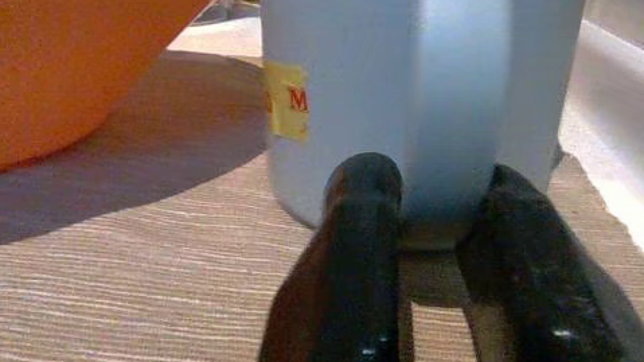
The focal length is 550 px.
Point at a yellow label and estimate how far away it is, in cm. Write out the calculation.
Pixel: (285, 78)
Opposite edges: (285, 64), (289, 138)
Size in pixels = sqrt((289 - 285)^2 + (138 - 64)^2) = 74 px
True size ≈ 1.8 cm
Distance from the camera = focal length * true size / size in pixels = 550 * 1.8 / 74 = 13.4 cm
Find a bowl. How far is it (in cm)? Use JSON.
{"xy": [67, 10], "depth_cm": 10.5}
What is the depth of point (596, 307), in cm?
6.2
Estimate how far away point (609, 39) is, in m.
0.225
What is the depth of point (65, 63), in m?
0.119
